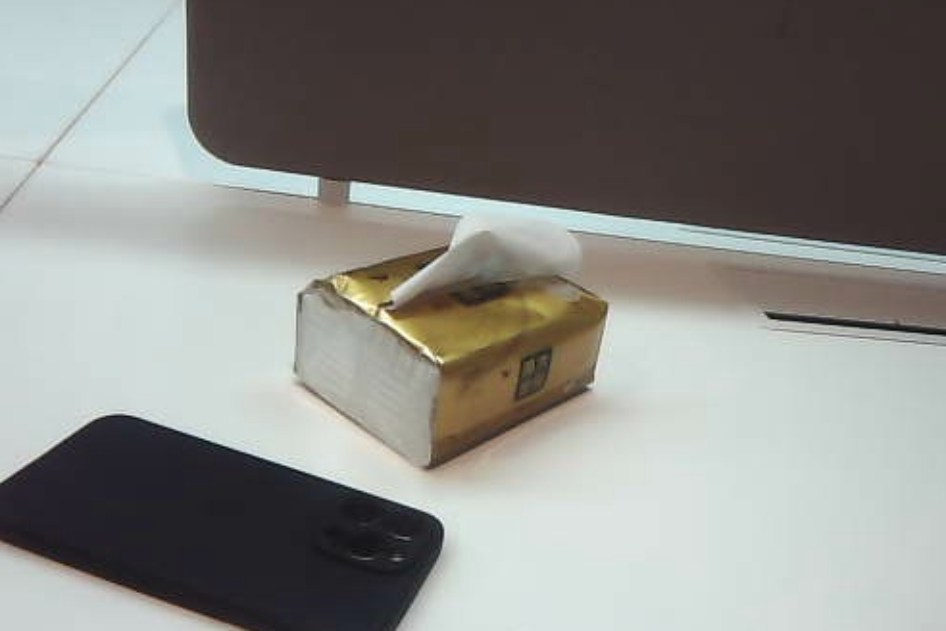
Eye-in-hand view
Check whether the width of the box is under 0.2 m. Yes.
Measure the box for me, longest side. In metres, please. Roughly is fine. 0.16
